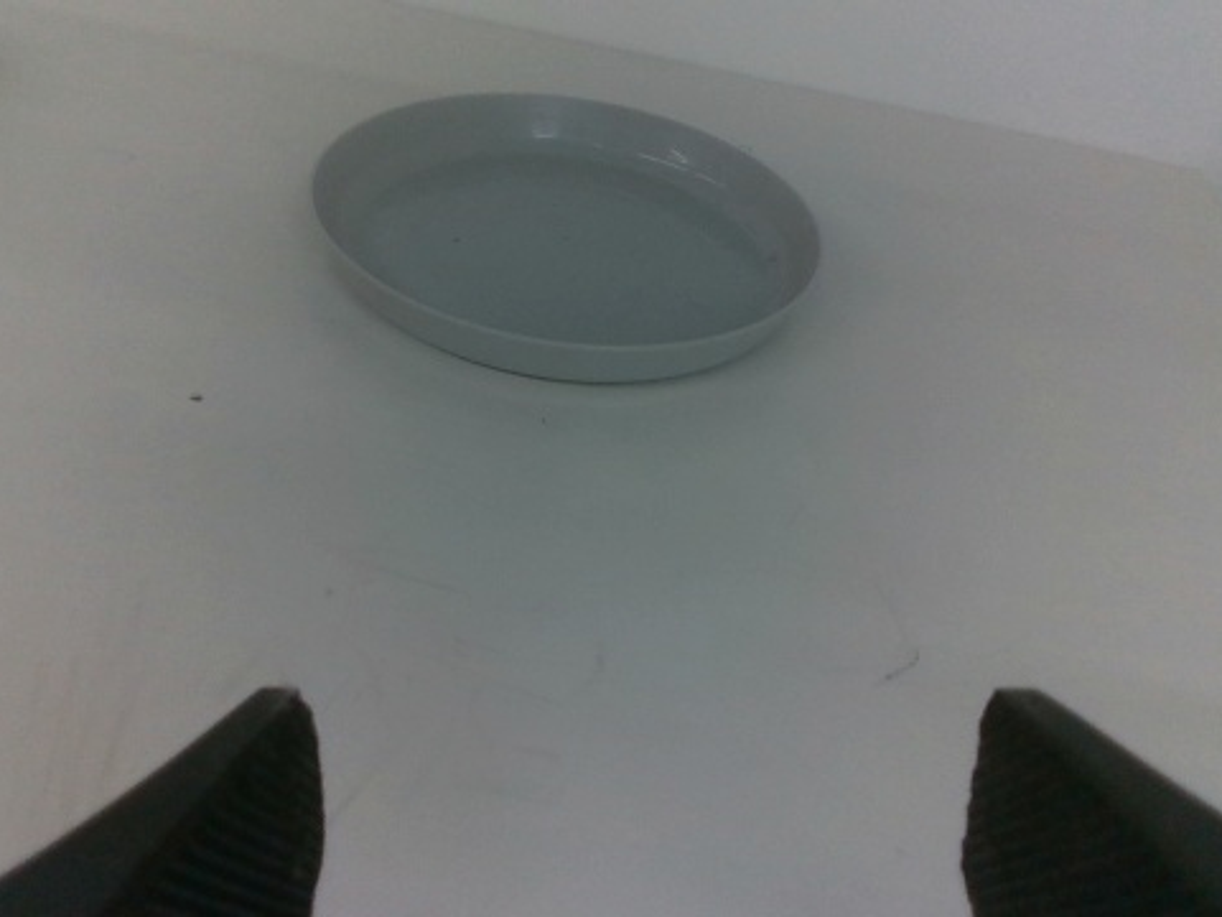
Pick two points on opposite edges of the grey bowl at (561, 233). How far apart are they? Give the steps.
Physical span ≈ 17.8 cm
Edges: (313, 203), (810, 274)
Span in pixels = √((810 - 313)² + (274 - 203)²) = 502 px
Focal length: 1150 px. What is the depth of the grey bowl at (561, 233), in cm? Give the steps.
Depth = focal length · physical span / span in pixels = 1150 · 17.8 / 502 = 40.8 cm
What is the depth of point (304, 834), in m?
0.111
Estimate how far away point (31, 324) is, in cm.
35.3
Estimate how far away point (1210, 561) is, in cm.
33.7
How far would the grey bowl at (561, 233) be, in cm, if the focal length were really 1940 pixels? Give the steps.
Depth = focal length · physical span / span in pixels = 1940 · 17.8 / 502 = 68.8 cm
